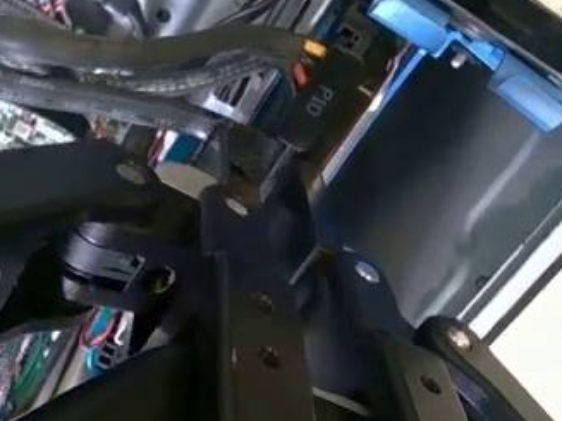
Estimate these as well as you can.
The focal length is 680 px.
- camera-to-point <207, 262> distance (metres): 0.100
- Euclidean distance point <112, 107> to point <322, 401> (metres): 0.085
- point <523, 181> camera depth (metres): 0.180
- camera depth of point <322, 401> (metres): 0.089
- viewer distance to point <112, 107> (metres): 0.147
